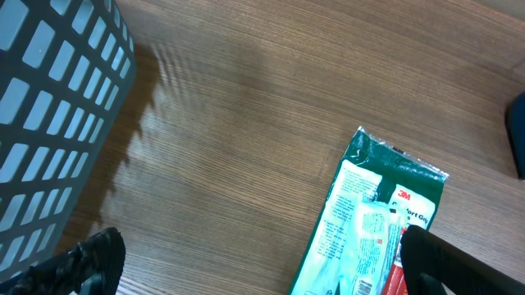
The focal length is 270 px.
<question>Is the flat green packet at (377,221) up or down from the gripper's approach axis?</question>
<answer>In gripper coordinates, the vertical direction toward the flat green packet at (377,221) is down.</answer>
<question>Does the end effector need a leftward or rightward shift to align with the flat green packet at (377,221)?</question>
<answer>To grasp the flat green packet at (377,221), the jaws have to slide right.</answer>
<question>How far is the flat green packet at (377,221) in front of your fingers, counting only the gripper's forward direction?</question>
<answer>Depth-wise, along the approach, the flat green packet at (377,221) lies in front of the fingers by 15.0 centimetres.</answer>
